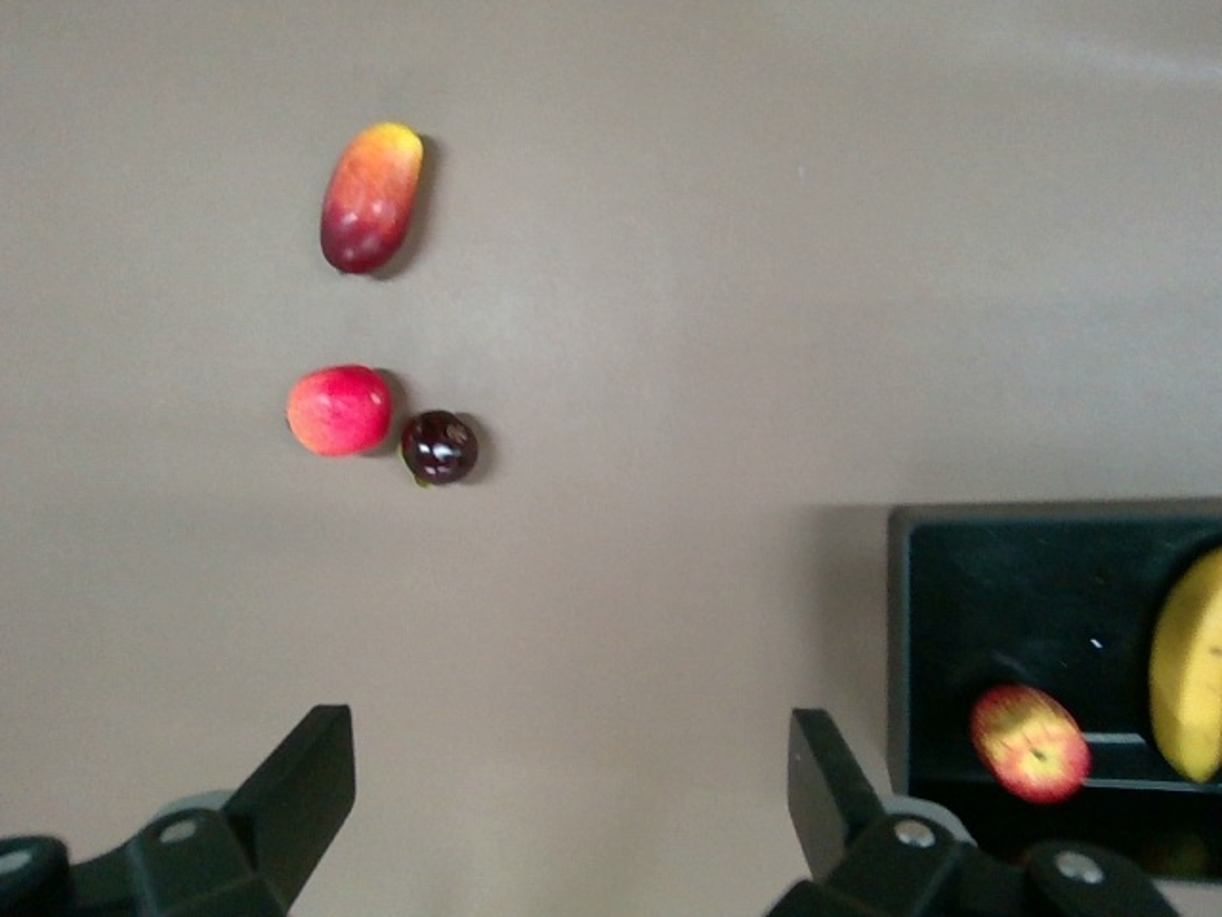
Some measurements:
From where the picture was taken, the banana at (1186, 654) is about 20 in away.
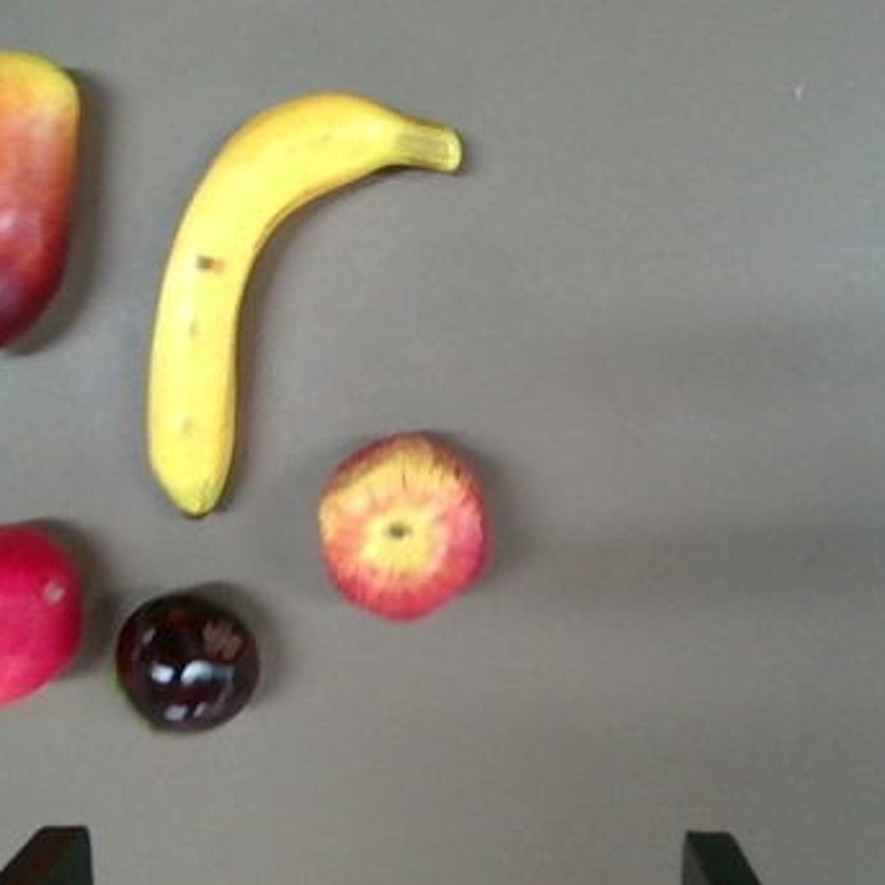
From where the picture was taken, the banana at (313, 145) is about 15 in away.
